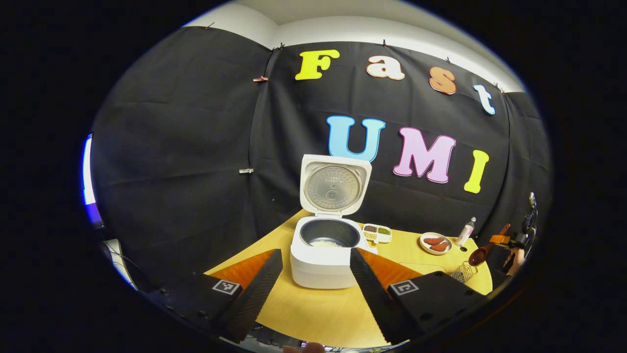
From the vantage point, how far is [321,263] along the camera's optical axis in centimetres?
30.8

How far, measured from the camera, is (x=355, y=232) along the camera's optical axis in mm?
505

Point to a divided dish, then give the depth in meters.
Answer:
(376,233), 0.728 meters

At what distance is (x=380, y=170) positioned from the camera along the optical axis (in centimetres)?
81.3

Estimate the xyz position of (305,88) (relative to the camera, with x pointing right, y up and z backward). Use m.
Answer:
(-0.056, 0.640, -0.804)

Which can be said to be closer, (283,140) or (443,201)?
(443,201)

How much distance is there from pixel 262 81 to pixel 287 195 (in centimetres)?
93.3

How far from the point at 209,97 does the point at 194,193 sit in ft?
1.939

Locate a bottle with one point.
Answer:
(465, 231)

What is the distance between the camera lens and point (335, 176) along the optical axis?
1.698ft

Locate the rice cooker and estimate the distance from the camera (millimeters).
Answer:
(324, 260), 315 millimeters

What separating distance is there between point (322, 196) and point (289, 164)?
1.582 ft

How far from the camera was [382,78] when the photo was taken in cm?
64.9

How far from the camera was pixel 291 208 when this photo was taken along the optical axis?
1061mm

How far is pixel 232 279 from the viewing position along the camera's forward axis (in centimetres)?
7.7

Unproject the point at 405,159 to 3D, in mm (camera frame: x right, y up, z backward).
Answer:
(492, 127, -741)

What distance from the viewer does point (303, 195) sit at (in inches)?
22.14

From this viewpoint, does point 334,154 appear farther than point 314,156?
Yes

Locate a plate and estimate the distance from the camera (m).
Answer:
(435, 243), 0.567 m

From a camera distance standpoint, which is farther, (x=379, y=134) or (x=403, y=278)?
(x=379, y=134)

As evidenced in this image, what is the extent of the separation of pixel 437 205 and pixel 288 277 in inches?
33.16
